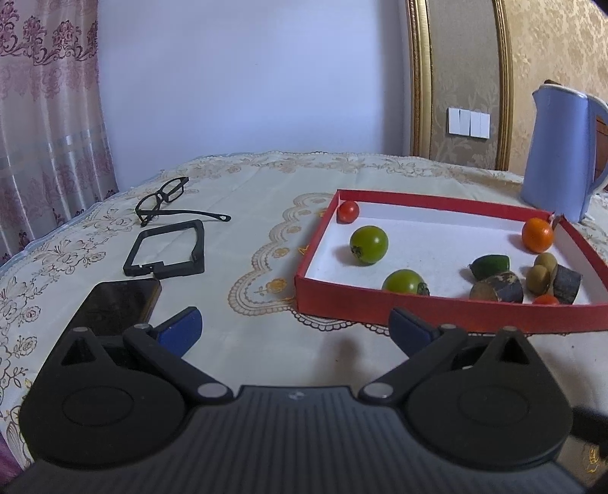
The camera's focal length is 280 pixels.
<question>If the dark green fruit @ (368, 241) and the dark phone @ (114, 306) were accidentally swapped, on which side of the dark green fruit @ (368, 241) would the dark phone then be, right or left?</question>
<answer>right</answer>
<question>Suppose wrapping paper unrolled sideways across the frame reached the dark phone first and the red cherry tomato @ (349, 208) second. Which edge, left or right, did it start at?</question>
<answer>left</answer>
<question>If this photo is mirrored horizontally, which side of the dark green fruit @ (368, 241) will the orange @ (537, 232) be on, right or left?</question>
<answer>left</answer>
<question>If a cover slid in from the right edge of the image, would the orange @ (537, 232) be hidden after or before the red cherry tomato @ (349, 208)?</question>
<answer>before</answer>
